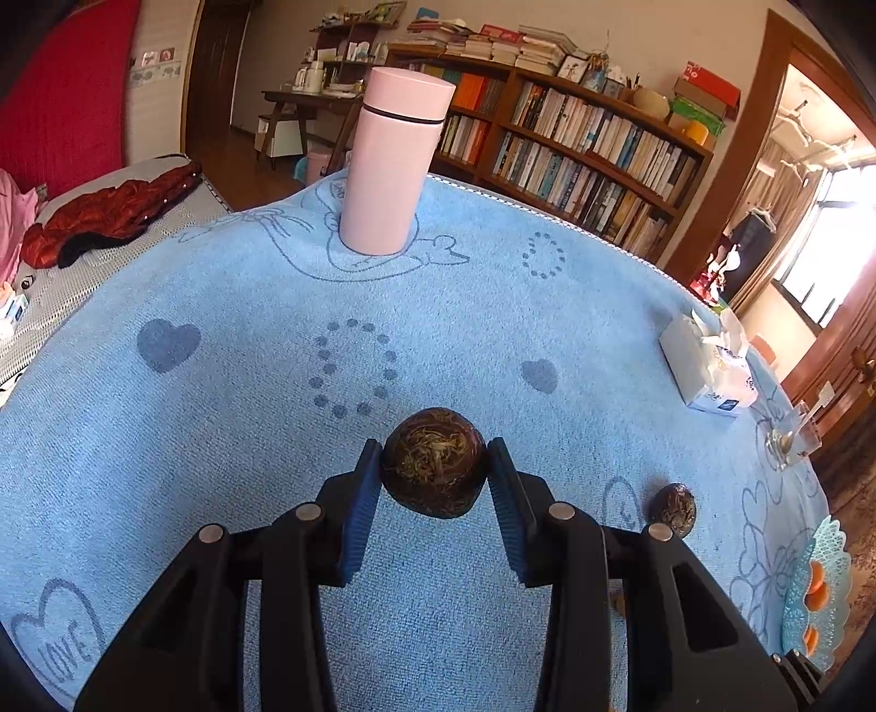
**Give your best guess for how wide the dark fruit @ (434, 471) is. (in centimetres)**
The dark fruit @ (434, 471): about 3.9 centimetres.

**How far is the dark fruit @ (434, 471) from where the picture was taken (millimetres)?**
Close to 112 millimetres.

